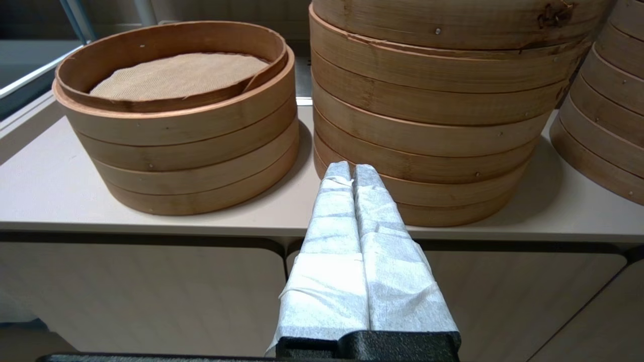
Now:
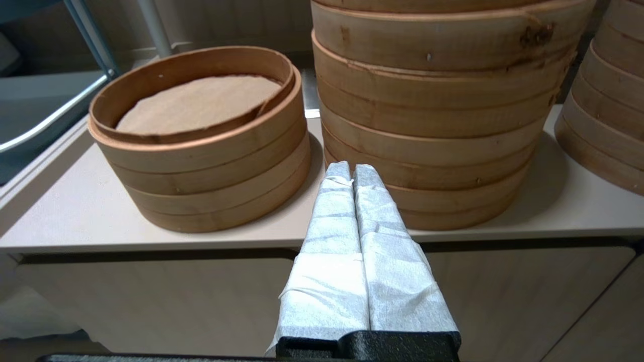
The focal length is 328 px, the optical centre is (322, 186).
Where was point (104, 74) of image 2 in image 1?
[82, 44]
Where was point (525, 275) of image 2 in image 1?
[513, 279]
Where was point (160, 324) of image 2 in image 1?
[125, 314]
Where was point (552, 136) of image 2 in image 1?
[548, 139]
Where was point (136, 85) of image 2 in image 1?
[114, 52]
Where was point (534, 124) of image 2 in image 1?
[539, 118]
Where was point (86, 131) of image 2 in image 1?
[54, 100]
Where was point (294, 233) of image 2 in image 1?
[277, 221]
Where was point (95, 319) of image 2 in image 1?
[53, 306]
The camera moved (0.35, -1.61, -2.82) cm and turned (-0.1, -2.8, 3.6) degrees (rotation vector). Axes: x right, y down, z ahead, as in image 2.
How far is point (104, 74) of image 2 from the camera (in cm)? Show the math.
Same point in image 1: (82, 44)
Lens distortion: small
Corrected for the turn = (82, 44) rotated by (0.1, 2.8, -3.6) degrees = (98, 63)
Parallax in y = 63 - 74 = -11 px
Pixels from centre = 63 - 186 = -123 px
Depth = (focal length * move down - pixels from centre * move ahead) / parallax = (328 * (-1.61) - (-123) * (-2.82)) / (-11) = (-528.08 - 346.86) / (-11) = -874.94 / (-11) = 79.5 cm
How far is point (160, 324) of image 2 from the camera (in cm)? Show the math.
Same point in image 1: (125, 314)
Lens distortion: small
Corrected for the turn = (125, 314) rotated by (0.1, 2.8, -3.6) degrees = (154, 321)
Parallax in x = 154 - 160 = -6 px, too small to triangulate
Depth ~ 59.7 cm
